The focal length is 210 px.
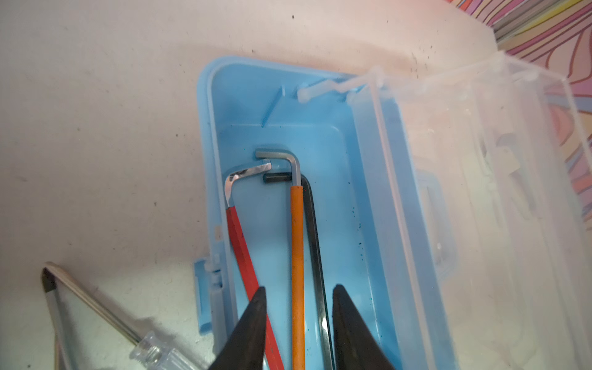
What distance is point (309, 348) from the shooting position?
7.07 inches

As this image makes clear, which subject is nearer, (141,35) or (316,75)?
(316,75)

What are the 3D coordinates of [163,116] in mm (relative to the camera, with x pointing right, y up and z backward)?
(-108, 49, -165)

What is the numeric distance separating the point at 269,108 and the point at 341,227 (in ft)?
0.42

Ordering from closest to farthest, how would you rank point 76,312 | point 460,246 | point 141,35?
point 76,312
point 141,35
point 460,246

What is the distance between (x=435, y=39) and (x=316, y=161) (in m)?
0.35

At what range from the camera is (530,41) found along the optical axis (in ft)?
1.55

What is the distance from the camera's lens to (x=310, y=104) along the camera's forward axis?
0.581 feet

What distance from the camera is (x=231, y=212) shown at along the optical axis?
16.2 centimetres

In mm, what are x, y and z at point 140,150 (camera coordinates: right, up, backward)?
(-118, 23, -156)

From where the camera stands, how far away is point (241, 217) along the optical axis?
17.5 cm

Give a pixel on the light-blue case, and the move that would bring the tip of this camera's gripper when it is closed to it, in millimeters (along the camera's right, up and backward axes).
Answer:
(205,128), offset (-48, 77, -16)

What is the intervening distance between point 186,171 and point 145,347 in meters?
0.11

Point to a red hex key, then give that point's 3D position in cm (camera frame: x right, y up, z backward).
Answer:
[244,244], at (-4.3, -4.6, -16.3)

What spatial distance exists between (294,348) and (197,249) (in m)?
0.11

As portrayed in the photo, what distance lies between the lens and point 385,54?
29.8cm

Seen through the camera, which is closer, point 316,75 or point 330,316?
point 316,75

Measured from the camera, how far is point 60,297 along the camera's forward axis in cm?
12.6

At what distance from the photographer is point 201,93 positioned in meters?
0.11
